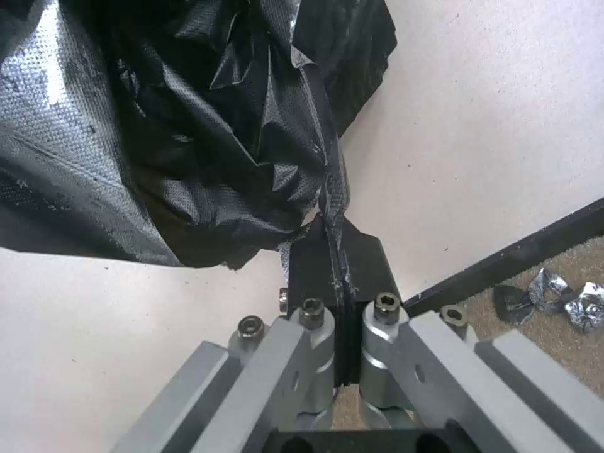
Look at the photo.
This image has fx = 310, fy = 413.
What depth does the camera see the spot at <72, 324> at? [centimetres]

53.9

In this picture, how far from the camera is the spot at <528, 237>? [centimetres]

46.9

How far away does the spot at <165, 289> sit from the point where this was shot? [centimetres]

49.6

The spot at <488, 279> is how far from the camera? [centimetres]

51.0

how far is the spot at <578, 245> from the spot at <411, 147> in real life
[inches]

12.7

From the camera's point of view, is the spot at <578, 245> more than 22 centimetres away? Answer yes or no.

yes

